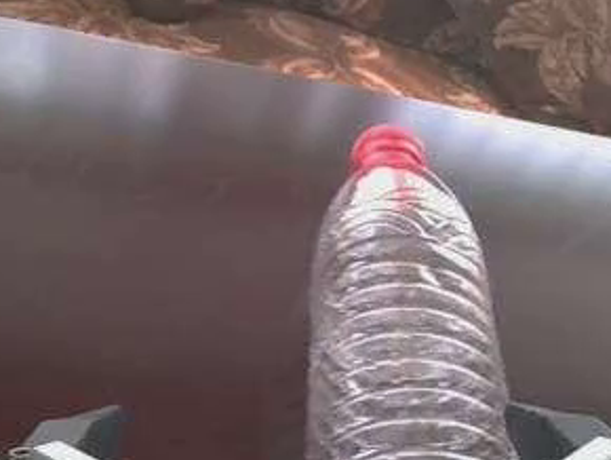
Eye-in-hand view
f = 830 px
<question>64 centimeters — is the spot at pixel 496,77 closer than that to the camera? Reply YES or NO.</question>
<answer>NO</answer>
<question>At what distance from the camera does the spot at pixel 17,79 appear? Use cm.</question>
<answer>about 38.2 centimeters</answer>
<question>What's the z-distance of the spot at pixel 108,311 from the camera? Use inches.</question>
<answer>about 11.6 inches</answer>
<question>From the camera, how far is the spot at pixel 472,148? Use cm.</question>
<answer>about 45.9 centimeters</answer>
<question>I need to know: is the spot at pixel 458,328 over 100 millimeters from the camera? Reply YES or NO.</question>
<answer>YES</answer>
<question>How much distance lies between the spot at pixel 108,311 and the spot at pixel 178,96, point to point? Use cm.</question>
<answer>about 15.0 centimeters</answer>
